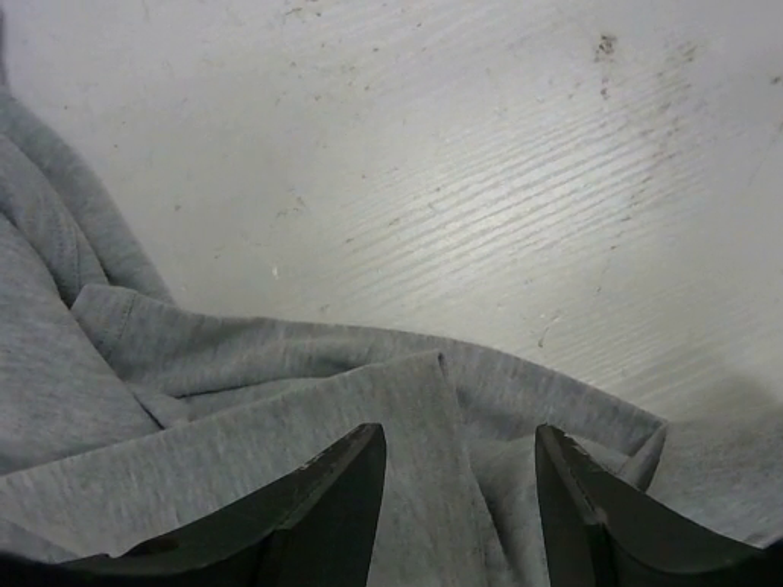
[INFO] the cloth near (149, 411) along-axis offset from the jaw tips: 2.1cm
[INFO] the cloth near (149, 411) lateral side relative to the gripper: left
